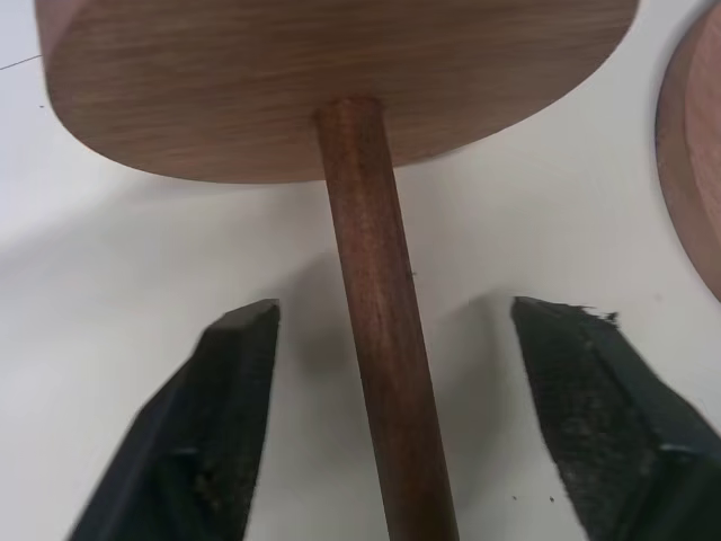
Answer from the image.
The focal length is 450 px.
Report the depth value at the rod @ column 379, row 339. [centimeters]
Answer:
Around 7.9 centimeters.
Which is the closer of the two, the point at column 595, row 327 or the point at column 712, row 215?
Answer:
Pretty sure it's the point at column 595, row 327.
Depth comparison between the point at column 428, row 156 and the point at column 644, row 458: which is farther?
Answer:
The point at column 428, row 156 is deeper.
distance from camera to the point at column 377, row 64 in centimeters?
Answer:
Roughly 7.4 centimeters from the viewpoint.
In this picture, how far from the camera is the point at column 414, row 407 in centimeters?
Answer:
Looks like 7.9 centimeters.
